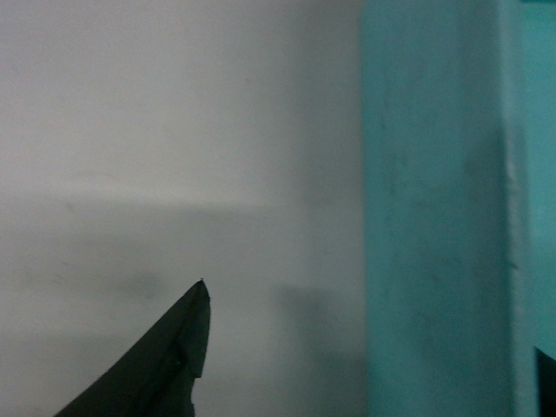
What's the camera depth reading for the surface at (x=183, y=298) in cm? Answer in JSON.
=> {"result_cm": 9.1}
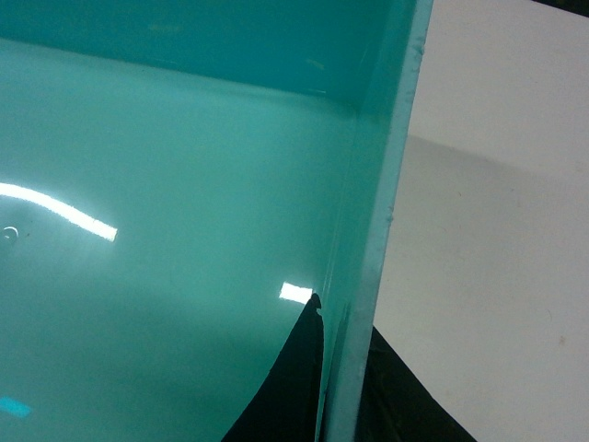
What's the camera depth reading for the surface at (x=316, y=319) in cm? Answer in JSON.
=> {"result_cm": 8.6}
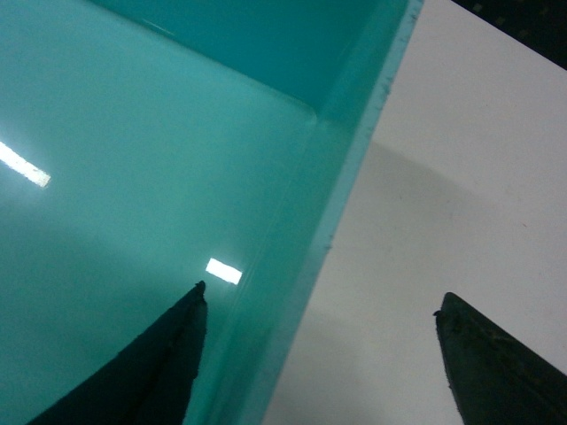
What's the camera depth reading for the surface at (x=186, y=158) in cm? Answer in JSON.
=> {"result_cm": 16.8}
